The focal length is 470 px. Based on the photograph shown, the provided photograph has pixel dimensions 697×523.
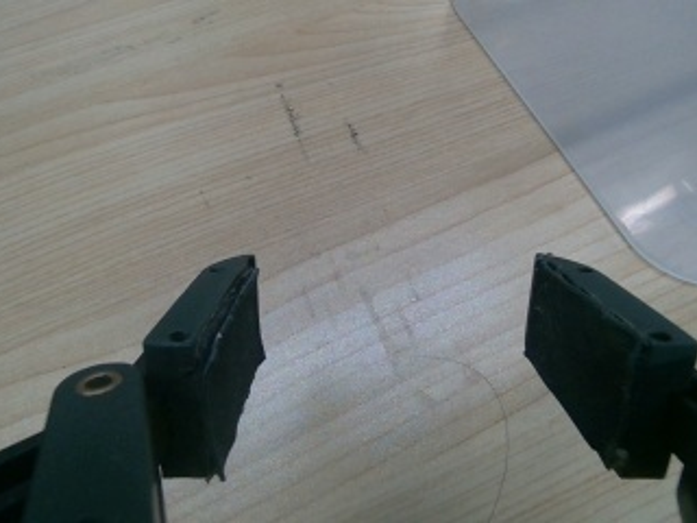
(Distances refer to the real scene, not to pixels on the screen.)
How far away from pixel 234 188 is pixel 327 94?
0.187ft

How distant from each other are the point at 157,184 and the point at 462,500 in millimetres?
159

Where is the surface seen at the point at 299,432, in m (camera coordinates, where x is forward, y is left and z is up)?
(0.152, 0.016, -0.055)

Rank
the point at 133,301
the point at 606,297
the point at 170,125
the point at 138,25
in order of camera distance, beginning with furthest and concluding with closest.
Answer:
the point at 138,25 → the point at 170,125 → the point at 133,301 → the point at 606,297

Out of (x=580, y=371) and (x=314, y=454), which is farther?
(x=314, y=454)

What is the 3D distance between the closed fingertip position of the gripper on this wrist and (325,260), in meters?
0.062

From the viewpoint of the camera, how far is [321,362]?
16.0 cm

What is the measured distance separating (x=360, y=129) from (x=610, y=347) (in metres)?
0.141

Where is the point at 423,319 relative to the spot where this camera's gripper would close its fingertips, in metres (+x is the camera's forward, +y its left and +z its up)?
(0.049, -0.017, -0.012)

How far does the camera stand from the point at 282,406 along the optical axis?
155mm

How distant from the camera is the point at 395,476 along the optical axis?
14.5 cm

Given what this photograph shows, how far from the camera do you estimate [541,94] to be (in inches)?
7.62

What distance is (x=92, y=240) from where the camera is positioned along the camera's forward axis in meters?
0.182

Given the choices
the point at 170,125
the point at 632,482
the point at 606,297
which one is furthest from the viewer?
the point at 170,125

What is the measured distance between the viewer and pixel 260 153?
19.2 cm

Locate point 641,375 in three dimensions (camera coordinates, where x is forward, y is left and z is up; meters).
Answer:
(0.069, -0.043, -0.017)

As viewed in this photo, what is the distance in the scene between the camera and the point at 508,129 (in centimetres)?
18.8

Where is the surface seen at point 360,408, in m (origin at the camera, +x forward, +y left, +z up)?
(0.153, -0.004, -0.048)

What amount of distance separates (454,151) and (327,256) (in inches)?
2.58

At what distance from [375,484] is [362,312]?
0.055 meters

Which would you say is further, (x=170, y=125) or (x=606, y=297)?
(x=170, y=125)

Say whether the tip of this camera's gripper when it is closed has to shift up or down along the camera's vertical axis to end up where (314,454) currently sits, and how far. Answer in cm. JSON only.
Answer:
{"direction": "down", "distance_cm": 5.3}

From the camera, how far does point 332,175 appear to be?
0.611ft

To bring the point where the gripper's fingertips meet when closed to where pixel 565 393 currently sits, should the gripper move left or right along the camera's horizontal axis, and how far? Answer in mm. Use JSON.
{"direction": "right", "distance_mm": 32}

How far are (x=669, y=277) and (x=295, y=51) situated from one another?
17.4cm

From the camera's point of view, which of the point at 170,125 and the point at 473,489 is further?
the point at 170,125

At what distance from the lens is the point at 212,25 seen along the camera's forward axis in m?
0.219
